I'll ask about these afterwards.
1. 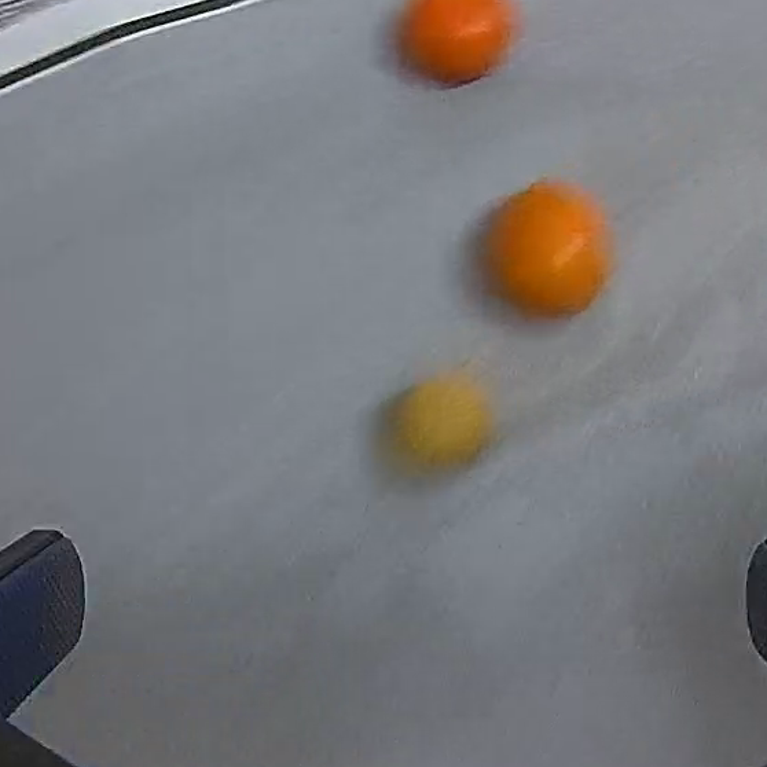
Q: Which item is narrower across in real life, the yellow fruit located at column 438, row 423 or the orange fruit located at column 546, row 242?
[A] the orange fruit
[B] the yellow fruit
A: B
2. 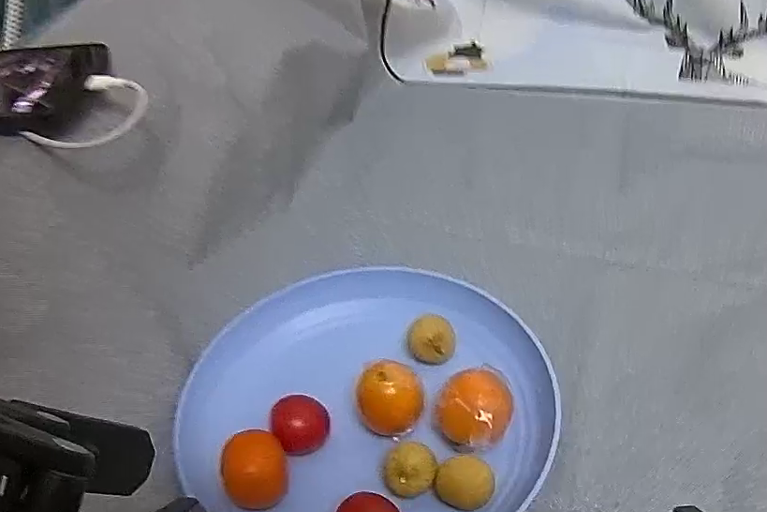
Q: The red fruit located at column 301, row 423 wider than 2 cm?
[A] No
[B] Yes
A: B
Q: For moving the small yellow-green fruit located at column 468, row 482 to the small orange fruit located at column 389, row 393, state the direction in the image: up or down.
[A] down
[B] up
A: B
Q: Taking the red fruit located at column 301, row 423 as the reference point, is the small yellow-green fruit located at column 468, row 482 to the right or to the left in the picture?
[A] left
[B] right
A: B
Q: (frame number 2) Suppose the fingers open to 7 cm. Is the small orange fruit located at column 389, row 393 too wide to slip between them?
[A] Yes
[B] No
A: B
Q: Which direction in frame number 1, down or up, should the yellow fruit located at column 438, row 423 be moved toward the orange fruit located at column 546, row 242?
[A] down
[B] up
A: B
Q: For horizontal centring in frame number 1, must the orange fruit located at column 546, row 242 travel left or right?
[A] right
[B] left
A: B
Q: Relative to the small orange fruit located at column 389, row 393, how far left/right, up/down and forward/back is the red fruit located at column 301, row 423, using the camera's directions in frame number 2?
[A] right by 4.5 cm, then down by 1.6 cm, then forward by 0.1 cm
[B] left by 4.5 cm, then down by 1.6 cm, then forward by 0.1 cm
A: B
